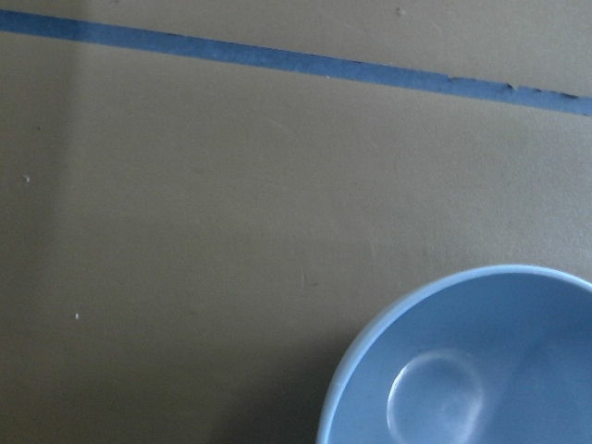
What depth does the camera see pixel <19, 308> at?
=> approx. 0.184 metres
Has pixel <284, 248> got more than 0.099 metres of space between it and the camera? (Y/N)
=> Y
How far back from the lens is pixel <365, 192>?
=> approx. 0.202 metres
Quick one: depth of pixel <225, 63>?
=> approx. 0.200 metres
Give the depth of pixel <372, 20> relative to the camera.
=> approx. 0.209 metres
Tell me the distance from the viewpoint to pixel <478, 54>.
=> approx. 0.213 metres
